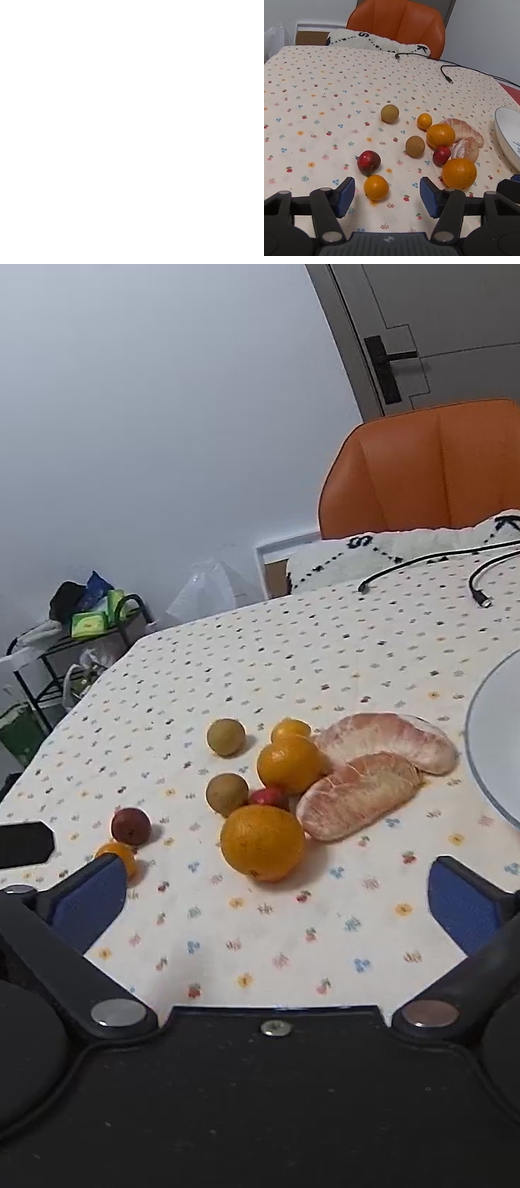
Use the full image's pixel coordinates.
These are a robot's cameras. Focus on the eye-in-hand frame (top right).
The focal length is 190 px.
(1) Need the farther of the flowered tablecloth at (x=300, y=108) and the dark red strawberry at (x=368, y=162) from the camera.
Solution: The flowered tablecloth
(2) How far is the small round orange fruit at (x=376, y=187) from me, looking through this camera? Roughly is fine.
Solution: 18 cm
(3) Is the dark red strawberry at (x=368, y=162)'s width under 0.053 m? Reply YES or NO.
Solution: YES
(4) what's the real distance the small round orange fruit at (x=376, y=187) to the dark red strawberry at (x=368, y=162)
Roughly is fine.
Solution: 3 cm
